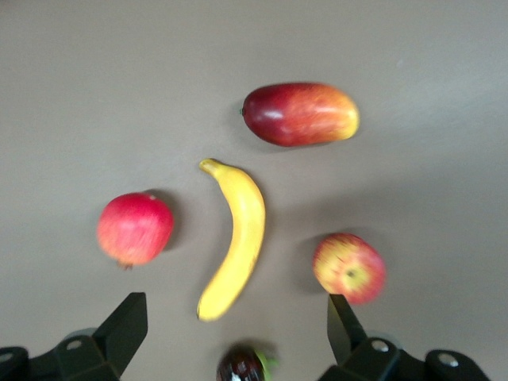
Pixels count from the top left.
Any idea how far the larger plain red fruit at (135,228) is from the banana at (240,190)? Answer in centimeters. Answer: That's roughly 11.6cm.
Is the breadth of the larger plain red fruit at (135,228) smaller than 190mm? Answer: Yes.
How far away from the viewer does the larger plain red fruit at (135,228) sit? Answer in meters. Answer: 0.311m from the camera.
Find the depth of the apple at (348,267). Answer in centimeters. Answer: Somewhere near 31.3cm.
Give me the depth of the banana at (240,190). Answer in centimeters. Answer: Roughly 33.9cm.
